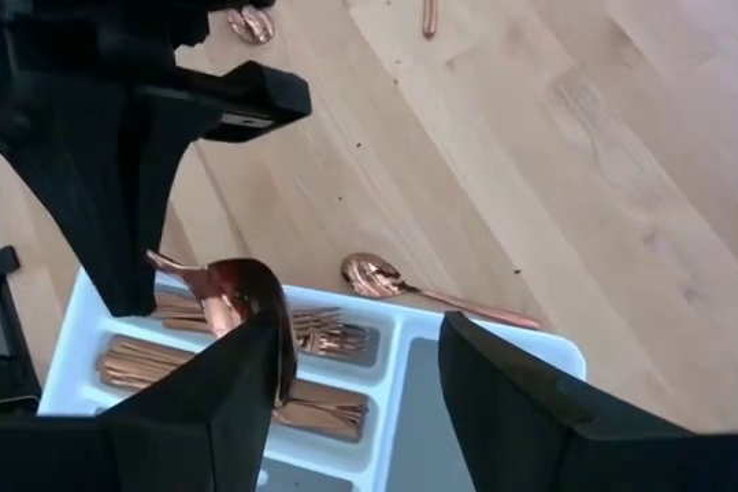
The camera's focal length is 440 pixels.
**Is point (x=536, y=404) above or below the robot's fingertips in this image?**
below

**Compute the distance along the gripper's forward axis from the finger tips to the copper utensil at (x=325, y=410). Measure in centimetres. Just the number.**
18.4

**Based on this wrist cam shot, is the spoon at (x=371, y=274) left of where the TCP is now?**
no

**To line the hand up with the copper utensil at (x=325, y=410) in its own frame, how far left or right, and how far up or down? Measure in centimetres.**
left by 0.3 / down by 18.4

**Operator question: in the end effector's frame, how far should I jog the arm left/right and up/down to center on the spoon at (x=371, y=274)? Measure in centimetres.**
right by 3.7 / down by 9.6

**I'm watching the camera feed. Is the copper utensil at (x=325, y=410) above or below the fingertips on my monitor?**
below

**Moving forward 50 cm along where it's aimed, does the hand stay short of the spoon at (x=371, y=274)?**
no

